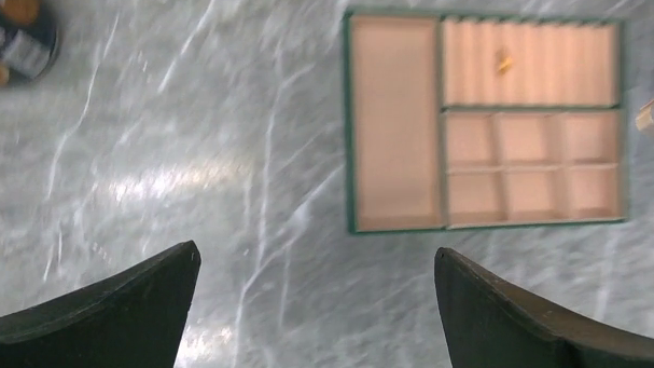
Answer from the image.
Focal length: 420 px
In the left-right direction, the tin can near column 23, row 28 is displaced from the claw by 0.17 m to the left.
Ignoring sideways offset, the tin can near column 23, row 28 is ahead of the fingertips along the tool axis by 0.14 m.
